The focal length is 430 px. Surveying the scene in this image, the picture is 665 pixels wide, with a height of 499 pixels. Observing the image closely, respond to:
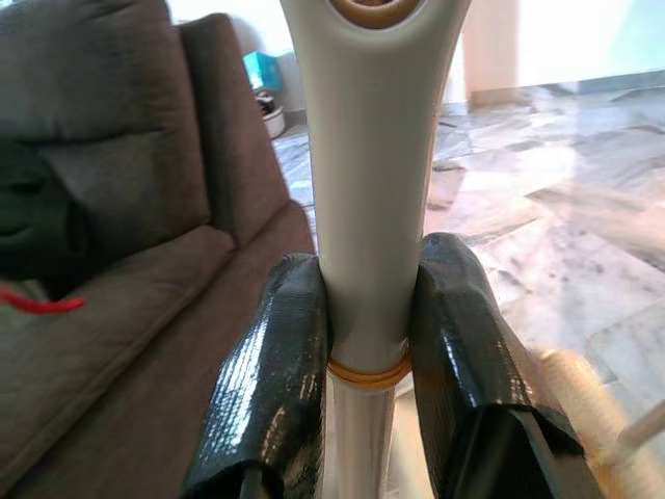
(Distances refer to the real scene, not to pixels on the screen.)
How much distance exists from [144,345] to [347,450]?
534 millimetres

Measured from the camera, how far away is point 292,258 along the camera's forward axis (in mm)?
93

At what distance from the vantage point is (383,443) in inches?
5.05

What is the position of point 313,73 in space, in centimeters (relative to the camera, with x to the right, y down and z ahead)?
(-0.3, -2.6, 6.3)

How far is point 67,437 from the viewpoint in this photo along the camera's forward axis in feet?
1.584

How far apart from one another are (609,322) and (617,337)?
44mm

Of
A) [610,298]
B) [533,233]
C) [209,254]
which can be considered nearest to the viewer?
[209,254]

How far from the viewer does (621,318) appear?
37.28 inches

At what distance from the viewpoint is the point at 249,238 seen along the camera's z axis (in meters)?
0.795

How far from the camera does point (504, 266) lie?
118.3 centimetres

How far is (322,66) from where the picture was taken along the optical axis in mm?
61

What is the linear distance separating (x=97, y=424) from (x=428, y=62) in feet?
1.954

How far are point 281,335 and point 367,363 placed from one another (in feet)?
0.118

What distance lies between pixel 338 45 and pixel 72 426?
0.576 m

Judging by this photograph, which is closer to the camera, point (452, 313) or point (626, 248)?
point (452, 313)

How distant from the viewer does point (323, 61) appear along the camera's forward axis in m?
0.061

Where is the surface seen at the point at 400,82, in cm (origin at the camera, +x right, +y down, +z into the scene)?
(0.9, -2.4, 6.0)

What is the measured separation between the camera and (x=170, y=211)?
28.72 inches

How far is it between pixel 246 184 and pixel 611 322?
85.0 cm

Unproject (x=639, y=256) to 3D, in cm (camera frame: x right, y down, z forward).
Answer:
(78.6, 2.0, 108.8)

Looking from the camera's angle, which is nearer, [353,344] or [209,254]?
[353,344]

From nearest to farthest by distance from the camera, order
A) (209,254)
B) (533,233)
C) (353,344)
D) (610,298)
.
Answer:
(353,344) → (209,254) → (610,298) → (533,233)
